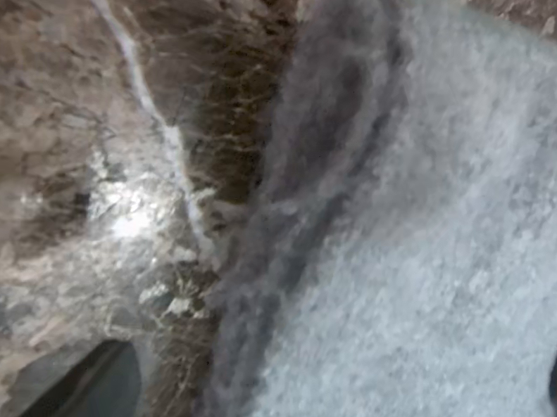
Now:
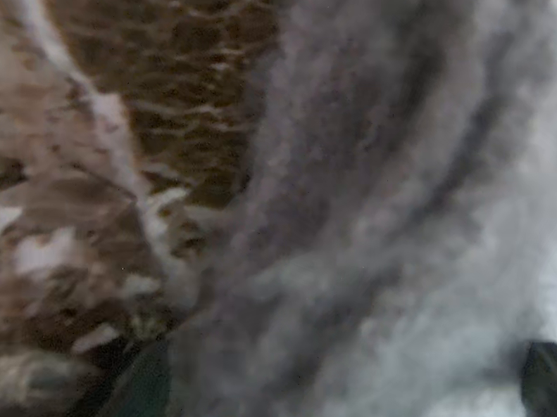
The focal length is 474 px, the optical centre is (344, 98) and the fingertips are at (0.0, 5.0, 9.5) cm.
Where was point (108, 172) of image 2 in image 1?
[169, 175]
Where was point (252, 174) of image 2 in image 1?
[263, 175]
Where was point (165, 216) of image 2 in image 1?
[201, 207]
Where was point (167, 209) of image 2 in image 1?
[203, 201]
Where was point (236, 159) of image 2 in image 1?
[249, 170]
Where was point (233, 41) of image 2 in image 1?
[246, 94]
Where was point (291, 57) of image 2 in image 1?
[287, 102]
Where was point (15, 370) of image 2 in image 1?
[104, 308]
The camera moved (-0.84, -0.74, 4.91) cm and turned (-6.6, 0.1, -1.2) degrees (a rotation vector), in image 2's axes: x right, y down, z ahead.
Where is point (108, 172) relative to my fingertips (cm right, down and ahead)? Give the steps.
Match in image 1: (169, 175)
Lens distortion: small
Without the rotation = (169, 175) rotated by (6.6, -0.1, 1.2) degrees = (169, 116)
Parallax in x = 169 − 108 = 61 px
Pixels from centre = 169 − 344 = -175 px
Depth = (focal length × move right − pixels from centre × move ahead) / parallax = (474 × (-0.84) − (-175) × 4.91) / 61 = (-398.16 − (-859.25)) / 61 = 461.09 / 61 = 7.6 cm
Right of the camera = (x − centre x) × depth / focal length = (108 − 344) × 7.6 / 474 = -3.8 cm
Down from the camera = (y − centre y) × depth / focal length = (172 − 98) × 7.6 / 474 = 1.2 cm
From the fingertips = (right, down, depth) − fingertips = (-3.8, 1.2, 7.6) − (0.0, 5.0, 9.5) = (-3.8, -3.8, -1.9) cm
Is that point where the fingertips would close? no
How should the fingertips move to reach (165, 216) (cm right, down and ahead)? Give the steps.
Match in image 1: (201, 207)
Lens distortion: small
Without the rotation = (201, 207) rotated by (6.6, -0.1, 1.2) degrees = (201, 148)
Parallax in y = 148 − 216 = -68 px
Pixels from centre = 148 − 98 = 50 px
Depth = (focal length × move down − pixels from centre × move ahead) / parallax = (474 × (-0.74) − 50 × 4.91) / (-68) = (-350.76 − 245.5) / (-68) = -596.26 / (-68) = 8.8 cm
Right of the camera = (x − centre x) × depth / focal length = (165 − 344) × 8.8 / 474 = -3.3 cm
Down from the camera = (y − centre y) × depth / focal length = (216 − 98) × 8.8 / 474 = 2.2 cm
From the fingertips = (right, down, depth) − fingertips = (-3.3, 2.2, 8.8) − (0.0, 5.0, 9.5) = (-3.3, -2.8, -0.7) cm
Is that point where the fingertips would close? no
